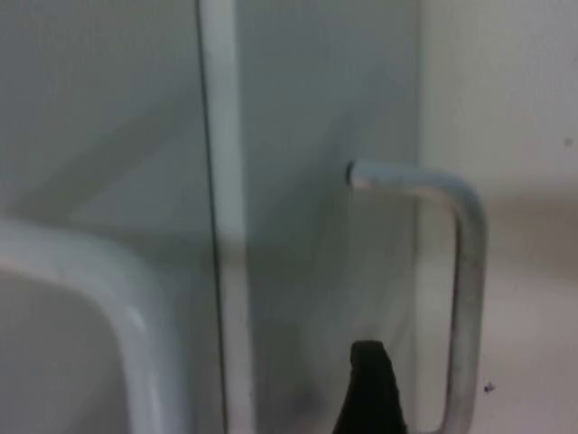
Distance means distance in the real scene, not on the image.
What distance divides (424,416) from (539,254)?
0.07m

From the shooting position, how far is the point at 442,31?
0.17 m

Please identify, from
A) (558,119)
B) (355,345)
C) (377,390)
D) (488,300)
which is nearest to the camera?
(377,390)

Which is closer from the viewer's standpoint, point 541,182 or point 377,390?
point 377,390

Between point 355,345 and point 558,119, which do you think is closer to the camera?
point 355,345

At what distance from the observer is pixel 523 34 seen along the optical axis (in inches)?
6.12

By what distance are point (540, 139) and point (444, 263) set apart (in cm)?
4.7

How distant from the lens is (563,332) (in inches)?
6.40

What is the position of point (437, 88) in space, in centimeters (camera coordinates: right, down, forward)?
(4.5, -4.3, 17.2)

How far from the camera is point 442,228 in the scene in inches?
6.95

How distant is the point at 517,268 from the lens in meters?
0.17

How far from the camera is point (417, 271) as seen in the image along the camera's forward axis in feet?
0.59

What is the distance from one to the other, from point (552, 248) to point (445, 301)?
0.04m

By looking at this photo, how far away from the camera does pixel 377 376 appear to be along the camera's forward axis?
99mm

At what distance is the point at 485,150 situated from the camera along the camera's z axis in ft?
0.55

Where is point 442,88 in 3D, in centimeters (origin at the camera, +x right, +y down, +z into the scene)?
(4.6, -4.3, 17.1)
